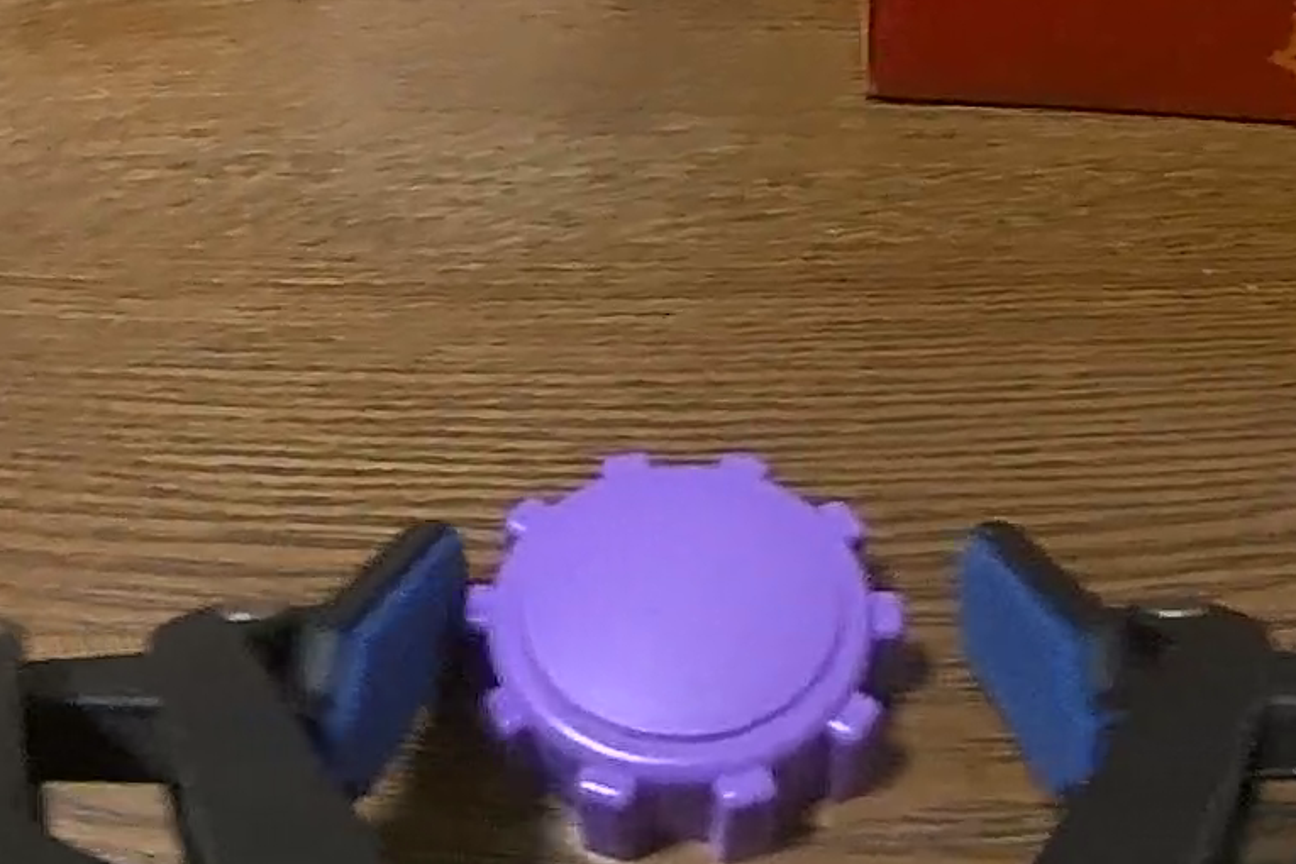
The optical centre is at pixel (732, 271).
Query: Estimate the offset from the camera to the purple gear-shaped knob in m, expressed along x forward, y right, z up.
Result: [0.143, -0.004, -0.045]
